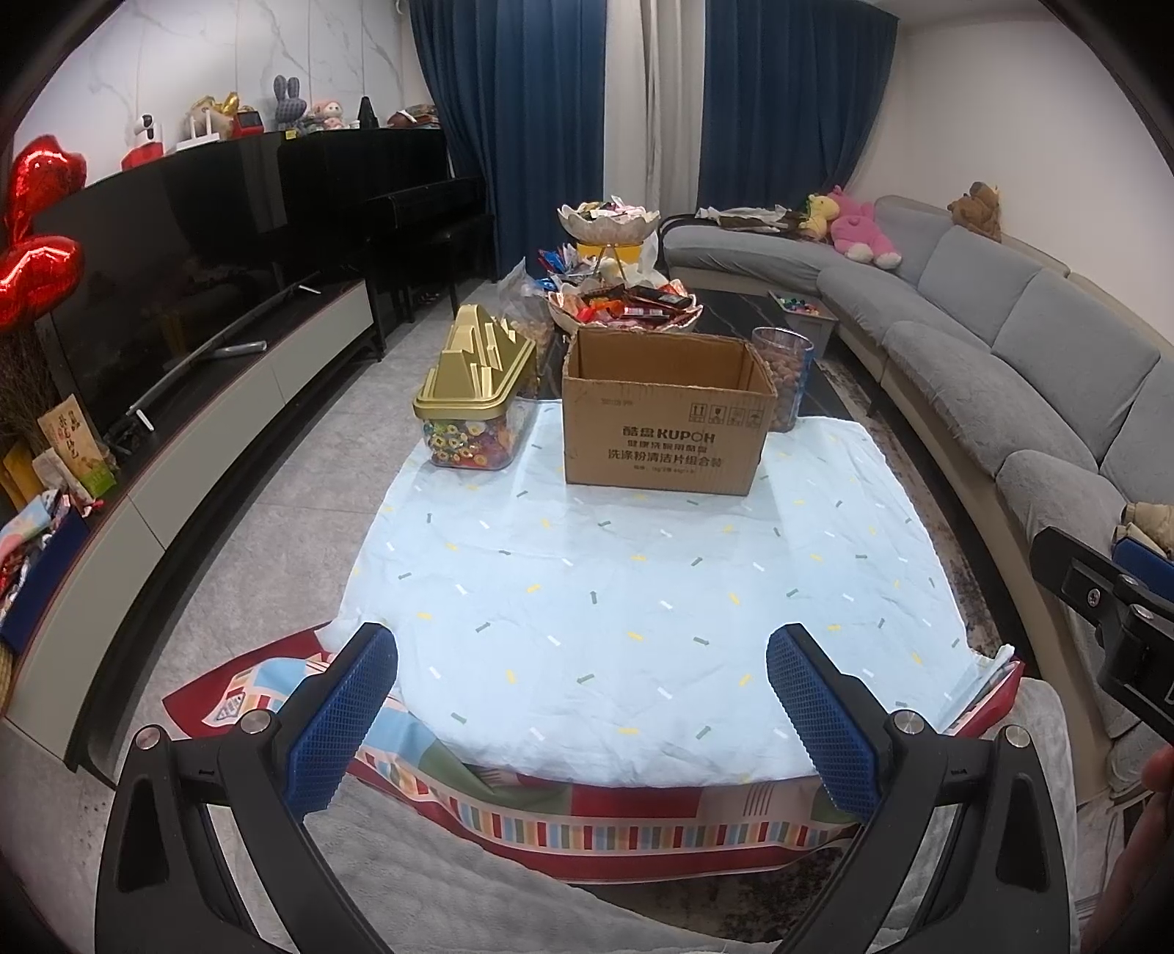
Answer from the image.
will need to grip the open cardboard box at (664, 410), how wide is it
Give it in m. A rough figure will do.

0.23m, roughly.

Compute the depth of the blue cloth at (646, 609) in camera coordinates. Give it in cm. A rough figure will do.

That's 43cm.

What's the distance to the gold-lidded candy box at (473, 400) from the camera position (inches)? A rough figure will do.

20in from the camera.

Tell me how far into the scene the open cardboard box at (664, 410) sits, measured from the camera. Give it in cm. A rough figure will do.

Close to 47cm.

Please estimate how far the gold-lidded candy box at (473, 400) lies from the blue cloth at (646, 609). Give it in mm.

My estimate is 310mm.

